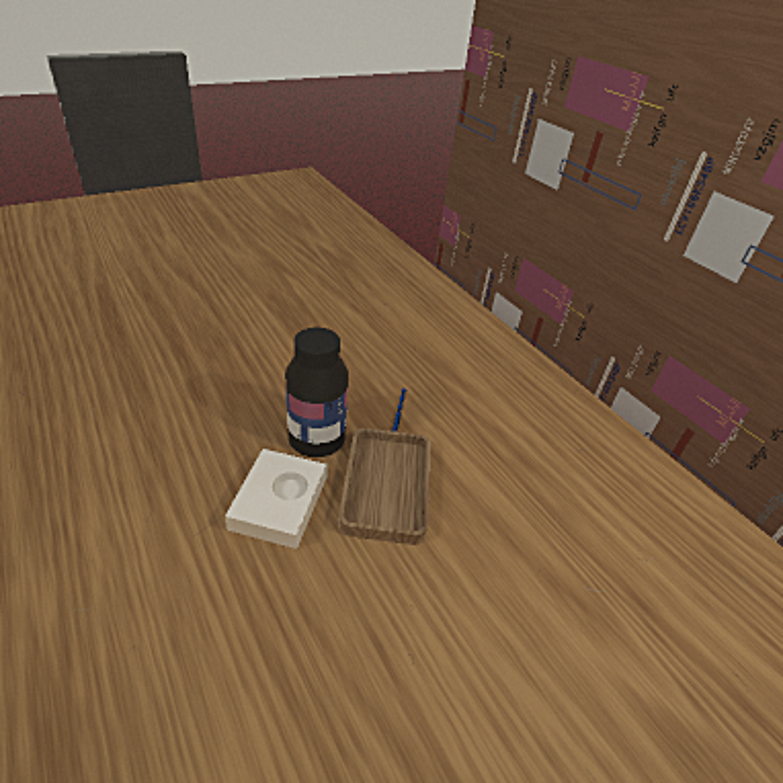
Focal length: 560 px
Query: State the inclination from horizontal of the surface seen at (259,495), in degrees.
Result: 0 degrees.
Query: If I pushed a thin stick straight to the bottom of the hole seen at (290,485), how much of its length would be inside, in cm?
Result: 0.7 cm.
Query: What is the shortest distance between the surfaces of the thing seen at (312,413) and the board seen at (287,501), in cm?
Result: 1.5 cm.
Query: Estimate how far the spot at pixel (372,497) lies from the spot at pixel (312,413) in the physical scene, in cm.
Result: 7.0 cm.
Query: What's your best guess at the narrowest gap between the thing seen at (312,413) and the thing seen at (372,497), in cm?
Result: 0.7 cm.
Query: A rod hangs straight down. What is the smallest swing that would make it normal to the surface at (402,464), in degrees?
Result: 0 degrees.
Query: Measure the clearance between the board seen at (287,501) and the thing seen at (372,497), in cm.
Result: 1.4 cm.
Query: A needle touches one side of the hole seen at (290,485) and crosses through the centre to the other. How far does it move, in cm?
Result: 2.3 cm.
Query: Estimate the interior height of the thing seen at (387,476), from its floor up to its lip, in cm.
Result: 0.8 cm.
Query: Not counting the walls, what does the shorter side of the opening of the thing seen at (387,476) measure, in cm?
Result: 5.1 cm.
